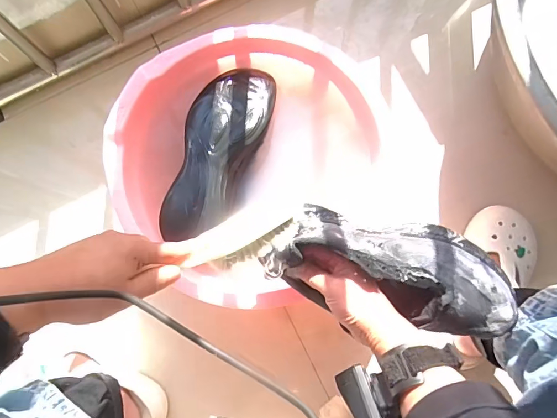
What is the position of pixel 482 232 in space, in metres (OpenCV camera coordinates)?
(0.293, 0.034, 0.597)

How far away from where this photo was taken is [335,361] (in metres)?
0.608

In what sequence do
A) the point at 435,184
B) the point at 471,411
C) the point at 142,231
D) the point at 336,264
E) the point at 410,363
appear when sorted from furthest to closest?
the point at 435,184, the point at 142,231, the point at 336,264, the point at 410,363, the point at 471,411

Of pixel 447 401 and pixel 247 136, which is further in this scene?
pixel 247 136

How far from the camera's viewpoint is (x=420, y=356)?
0.331 meters

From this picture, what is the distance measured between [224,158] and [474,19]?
0.490 m

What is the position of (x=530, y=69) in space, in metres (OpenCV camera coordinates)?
(0.281, -0.156, 0.466)

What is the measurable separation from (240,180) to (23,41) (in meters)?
0.391

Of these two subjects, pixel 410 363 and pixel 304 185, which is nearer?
pixel 410 363

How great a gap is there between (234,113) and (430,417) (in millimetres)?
401

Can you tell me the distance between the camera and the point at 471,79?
66.3 centimetres

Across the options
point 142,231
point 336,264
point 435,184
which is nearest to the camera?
point 336,264

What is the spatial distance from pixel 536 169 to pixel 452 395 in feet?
1.582

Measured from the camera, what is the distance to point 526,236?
1.935 ft

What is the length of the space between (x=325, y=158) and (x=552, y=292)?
300 millimetres

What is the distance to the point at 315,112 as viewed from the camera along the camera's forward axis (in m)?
0.561

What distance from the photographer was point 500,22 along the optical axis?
47.7 centimetres

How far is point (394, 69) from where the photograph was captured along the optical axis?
2.213 ft

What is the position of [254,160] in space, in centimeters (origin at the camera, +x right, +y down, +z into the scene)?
(-3.4, -6.7, 54.5)

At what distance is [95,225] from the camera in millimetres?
633

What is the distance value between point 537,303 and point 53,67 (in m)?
0.759

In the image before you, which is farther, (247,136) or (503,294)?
(247,136)

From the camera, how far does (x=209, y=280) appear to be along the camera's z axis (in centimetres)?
50.7
